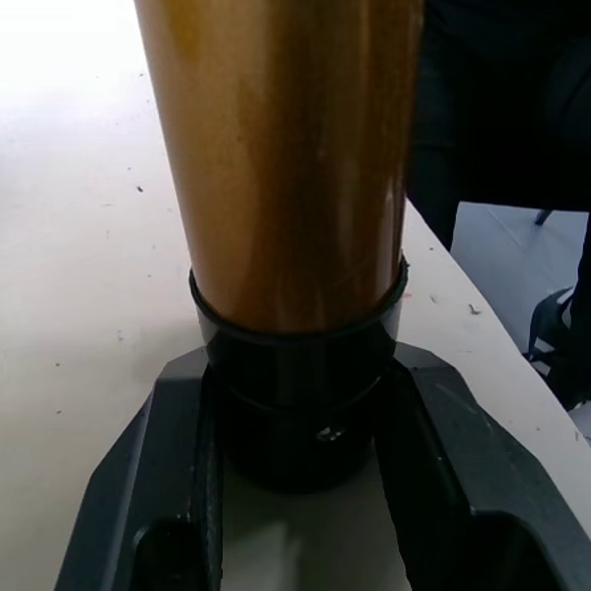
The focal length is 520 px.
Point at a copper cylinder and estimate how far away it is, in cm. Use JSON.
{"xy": [292, 249], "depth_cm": 5.8}
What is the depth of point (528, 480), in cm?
6.1
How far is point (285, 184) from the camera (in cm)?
5.5
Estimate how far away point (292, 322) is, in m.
0.064
